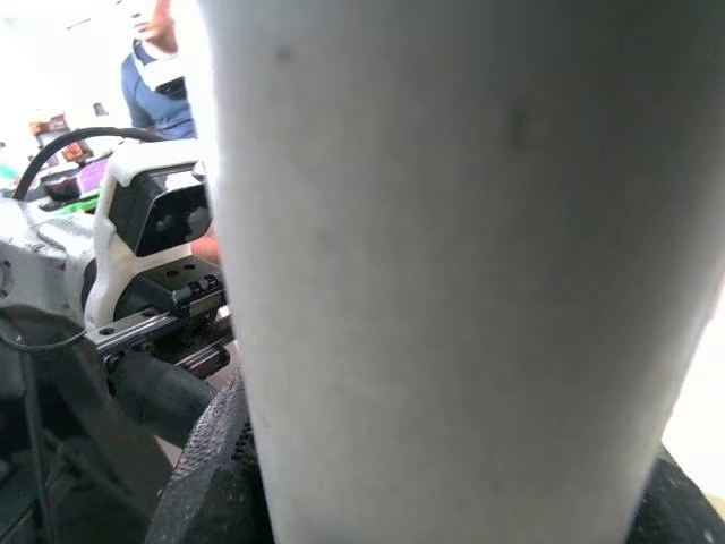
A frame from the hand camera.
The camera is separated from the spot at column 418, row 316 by 4.8 centimetres.
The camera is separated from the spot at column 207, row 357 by 20.8 centimetres.
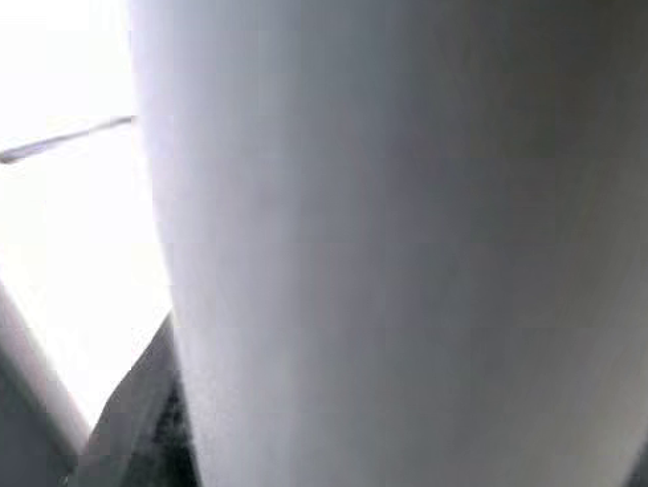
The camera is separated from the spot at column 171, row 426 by 6.3 centimetres.
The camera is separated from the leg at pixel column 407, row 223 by 4.1 centimetres.
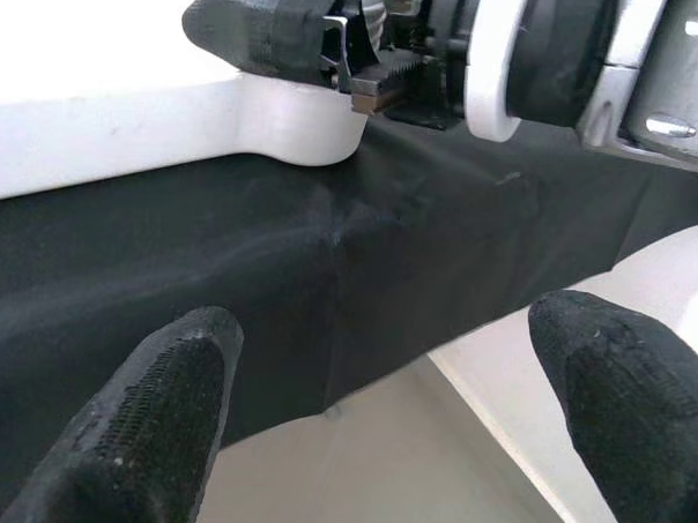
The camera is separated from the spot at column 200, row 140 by 22.4 centimetres.
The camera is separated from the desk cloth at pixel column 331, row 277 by 22.7 centimetres.
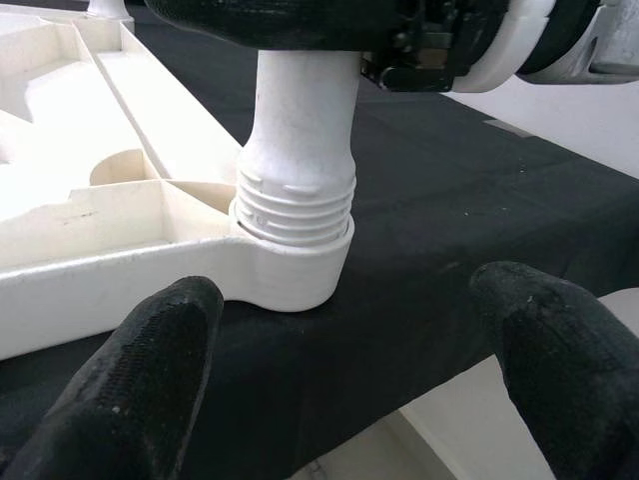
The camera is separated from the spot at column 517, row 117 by 57.6 centimetres.
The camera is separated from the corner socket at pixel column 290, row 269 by 19.5 centimetres.
